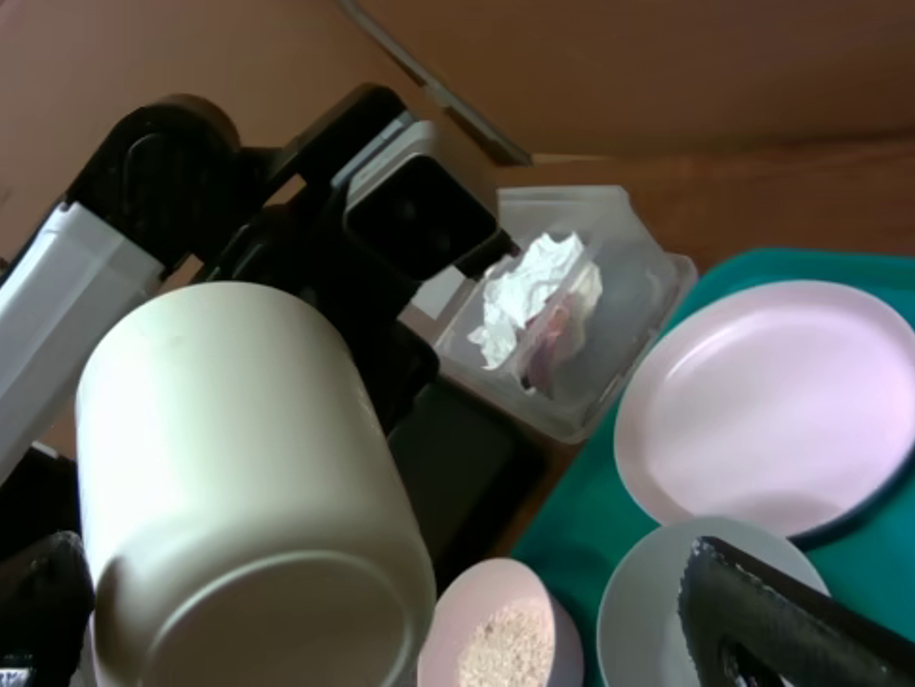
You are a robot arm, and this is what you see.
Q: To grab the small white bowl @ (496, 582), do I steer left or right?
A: right
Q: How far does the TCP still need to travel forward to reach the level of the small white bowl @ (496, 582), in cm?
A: 26
